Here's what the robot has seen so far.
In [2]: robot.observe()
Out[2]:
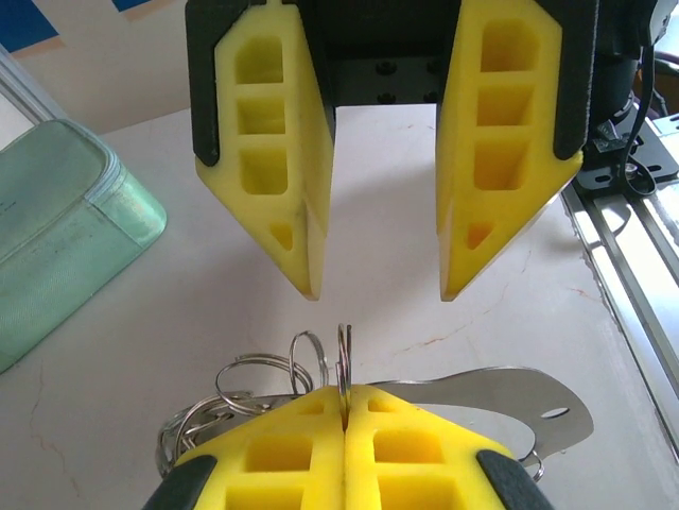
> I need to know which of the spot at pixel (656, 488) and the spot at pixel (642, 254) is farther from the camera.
The spot at pixel (642, 254).
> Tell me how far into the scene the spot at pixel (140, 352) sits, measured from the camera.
369 mm.
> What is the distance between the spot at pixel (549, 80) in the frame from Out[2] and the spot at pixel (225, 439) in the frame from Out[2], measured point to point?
90 mm.
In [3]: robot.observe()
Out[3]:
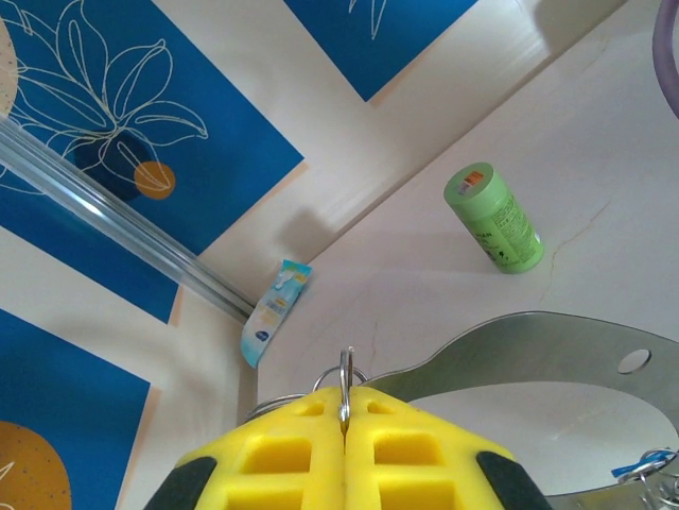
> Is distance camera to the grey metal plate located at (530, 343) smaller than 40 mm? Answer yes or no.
No.
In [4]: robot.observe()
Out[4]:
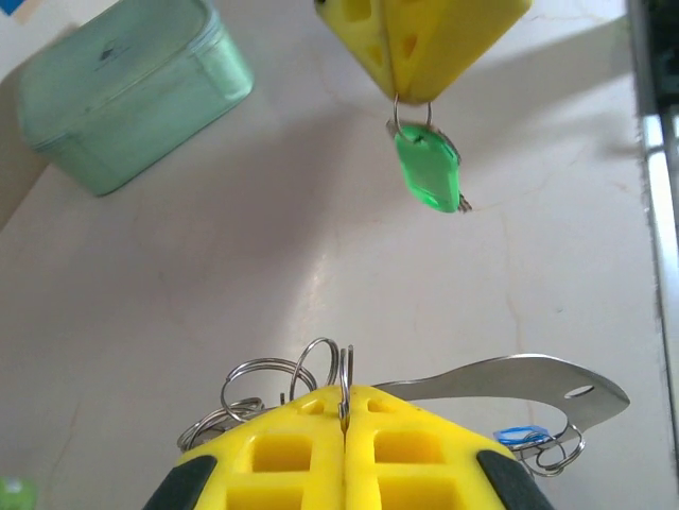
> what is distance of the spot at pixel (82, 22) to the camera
665 mm.
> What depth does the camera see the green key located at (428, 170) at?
137 mm.
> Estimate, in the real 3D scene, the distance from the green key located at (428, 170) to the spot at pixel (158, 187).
414 mm.
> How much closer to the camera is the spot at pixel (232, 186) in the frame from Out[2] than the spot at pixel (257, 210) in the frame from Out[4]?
312 mm.
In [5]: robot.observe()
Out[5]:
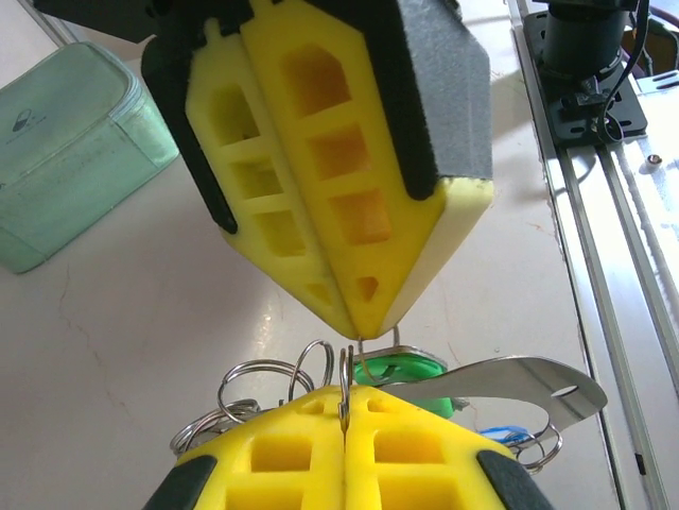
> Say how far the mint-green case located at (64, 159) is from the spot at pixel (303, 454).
467 mm.
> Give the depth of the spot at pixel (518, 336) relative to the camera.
282 mm.
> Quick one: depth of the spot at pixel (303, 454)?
72 mm.
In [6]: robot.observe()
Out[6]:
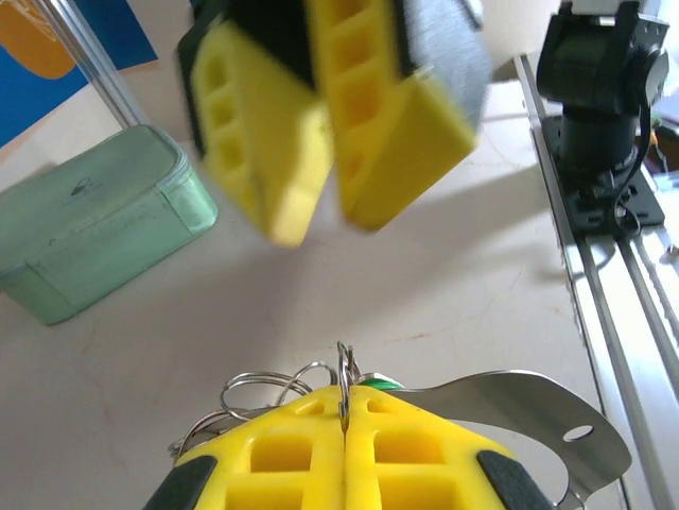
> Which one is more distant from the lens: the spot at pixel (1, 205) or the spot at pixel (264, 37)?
The spot at pixel (1, 205).
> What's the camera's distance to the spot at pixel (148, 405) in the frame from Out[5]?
332 mm.
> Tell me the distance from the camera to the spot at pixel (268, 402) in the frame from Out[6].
333 mm.
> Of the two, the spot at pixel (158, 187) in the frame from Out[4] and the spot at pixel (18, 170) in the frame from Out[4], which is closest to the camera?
The spot at pixel (158, 187) in the frame from Out[4].
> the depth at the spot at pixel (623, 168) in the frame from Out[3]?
395 mm.
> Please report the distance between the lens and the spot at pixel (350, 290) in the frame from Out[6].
395 mm.
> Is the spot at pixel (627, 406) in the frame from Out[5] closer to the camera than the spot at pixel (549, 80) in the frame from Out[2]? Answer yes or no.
No.
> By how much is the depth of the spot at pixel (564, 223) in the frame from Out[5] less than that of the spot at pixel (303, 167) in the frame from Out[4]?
94 mm.
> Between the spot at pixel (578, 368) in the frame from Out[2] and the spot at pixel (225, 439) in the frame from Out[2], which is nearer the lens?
The spot at pixel (225, 439) in the frame from Out[2].
